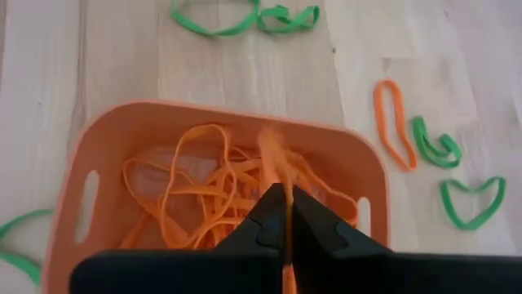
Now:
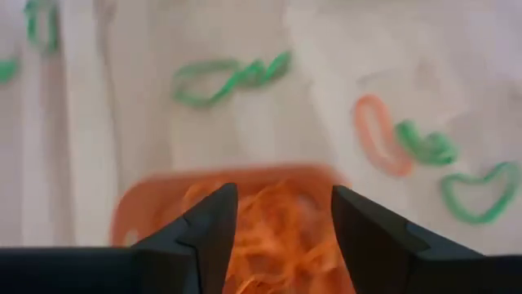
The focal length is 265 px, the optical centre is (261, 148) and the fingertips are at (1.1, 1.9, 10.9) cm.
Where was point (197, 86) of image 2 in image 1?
[202, 11]
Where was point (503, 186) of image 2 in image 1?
[491, 199]
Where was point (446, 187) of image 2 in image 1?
[444, 190]
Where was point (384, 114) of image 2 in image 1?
[400, 103]
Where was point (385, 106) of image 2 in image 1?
[403, 95]
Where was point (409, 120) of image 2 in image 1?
[423, 117]
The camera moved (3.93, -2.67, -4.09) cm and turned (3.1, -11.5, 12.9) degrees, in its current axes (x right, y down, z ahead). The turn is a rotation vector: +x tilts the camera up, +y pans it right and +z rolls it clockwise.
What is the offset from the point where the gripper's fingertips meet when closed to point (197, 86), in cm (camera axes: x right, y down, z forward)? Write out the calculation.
Same point in image 1: (202, 11)
Lens distortion: small
Without the rotation = (202, 11) rotated by (-3.1, 11.5, -12.9) degrees = (231, 43)
Shift in y = 43 - 86 = -43 px
Pixels from centre = 43 - 148 = -105 px
Depth = (focal length × move down - pixels from centre × move ahead) / shift = (265 × (-2.67) - (-105) × (-4.09)) / (-43) = (-707.55 - 429.45) / (-43) = -1137 / (-43) = 26.4 cm
Right of the camera = (x - centre x) × depth / focal length = (197 - 261) × 26.4 / 265 = -6.4 cm
Down from the camera = (y - centre y) × depth / focal length = (86 - 148) × 26.4 / 265 = -6.2 cm
Offset = (right, down, depth) - fingertips = (-6.4, -6.2, 26.4) - (1.1, 1.9, 10.9) = (-7.5, -8.1, 15.5) cm
Would closing now pinch that exact spot? no
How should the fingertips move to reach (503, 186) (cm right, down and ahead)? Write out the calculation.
Same point in image 1: (491, 199)
Lens distortion: small
Without the rotation = (491, 199) rotated by (-3.1, 11.5, -12.9) degrees = (618, 155)
Shift in x = 618 - 503 = 115 px
Pixels from centre = 618 - 261 = 357 px
Depth = (focal length × move right - pixels from centre × move ahead) / shift = (265 × 3.93 - 357 × (-4.09)) / 115 = (1041.45 - (-1460.13)) / 115 = 2501.58 / 115 = 21.8 cm
Right of the camera ≈ 20.2 cm
Down from the camera ≈ 3.2 cm
Offset = (right, down, depth) - fingertips = (20.2, 3.2, 21.8) - (1.1, 1.9, 10.9) = (19.1, 1.3, 10.9) cm
Would closing now pinch that exact spot? no
